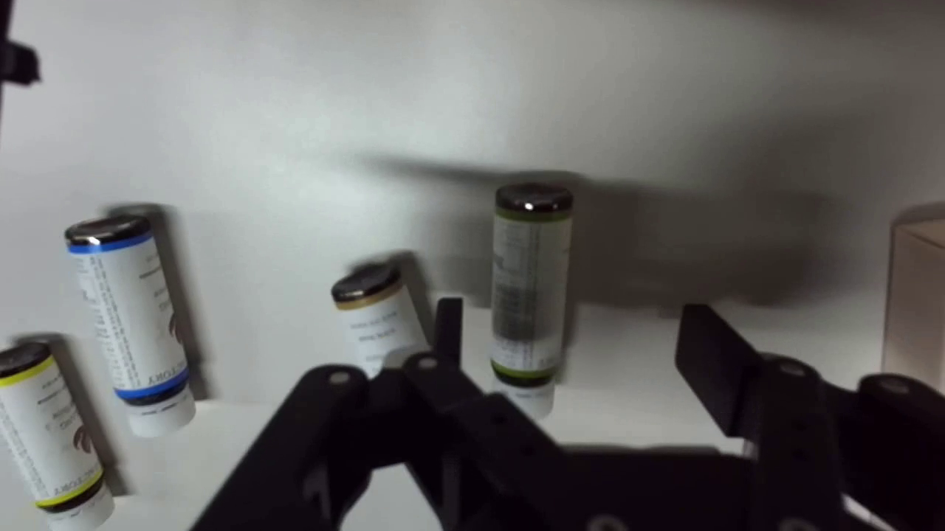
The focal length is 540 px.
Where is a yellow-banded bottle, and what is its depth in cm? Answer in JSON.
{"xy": [52, 435], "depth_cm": 20.4}
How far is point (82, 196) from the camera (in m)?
0.19
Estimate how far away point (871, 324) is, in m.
0.19
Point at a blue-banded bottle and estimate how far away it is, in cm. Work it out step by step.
Pixel: (129, 318)
Edges: (103, 218), (171, 431)
Span in pixels = √((171 - 103)² + (431 - 218)²) = 224 px
Actual span ≈ 8.1 cm
Distance from the camera = focal length × actual span / span in pixels = 540 × 8.1 / 224 = 19.5 cm
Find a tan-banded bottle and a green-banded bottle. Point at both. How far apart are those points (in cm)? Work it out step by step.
Tan-banded bottle: at (376, 325), depth ≈ 18.1 cm
Green-banded bottle: at (531, 288), depth ≈ 16.9 cm
Gap across the image ≈ 5.2 cm
Depth gap = 18.1 - 16.9 = 1.2 cm
Straight-line distance = √(gap across the image² + depth gap²) = √(5.2² + 1.2²) = 5.3 cm
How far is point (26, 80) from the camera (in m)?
0.17
